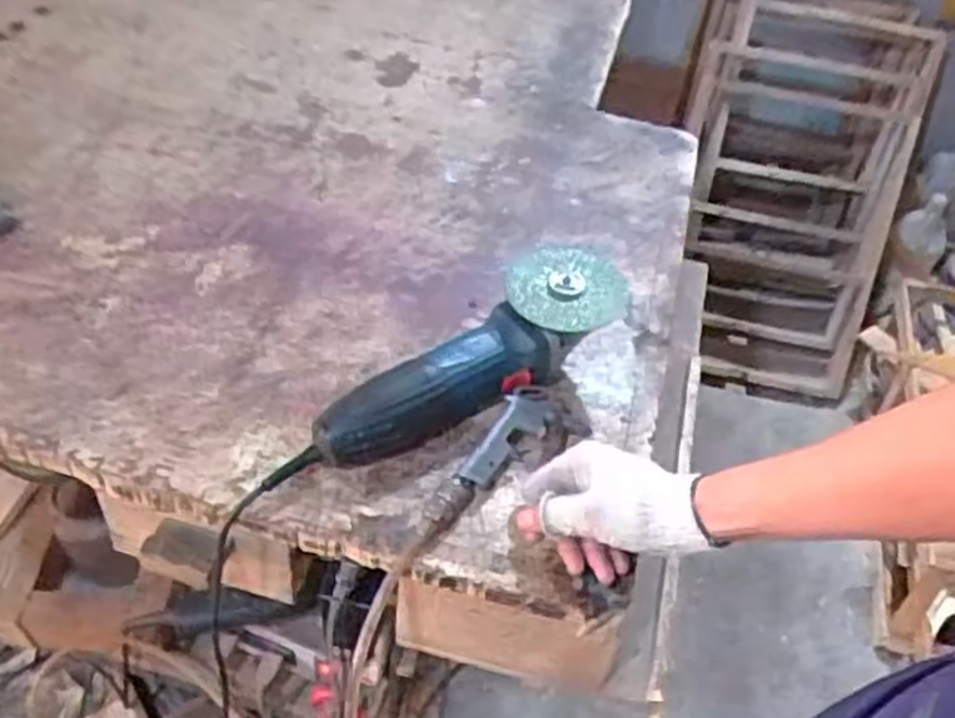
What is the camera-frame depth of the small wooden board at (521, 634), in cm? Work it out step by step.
Edge pixels: (396, 610), (615, 659)
Actual span parallel to the image plane ≈ 17.4 cm
Apparent span = √((615 - 396)² + (659 - 610)²) = 224 px
Focal length ≈ 900 px
Distance from the camera = focal length · actual span / apparent span = 900 · 17.4 / 224 = 69.9 cm
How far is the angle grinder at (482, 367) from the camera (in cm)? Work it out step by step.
Edge pixels: (342, 466), (611, 260)
Actual span parallel to the image plane ≈ 27.4 cm
Apparent span = √((611 - 342)² + (466 - 260)²) = 339 px
Distance from the camera = focal length · actual span / apparent span = 900 · 27.4 / 339 = 72.7 cm
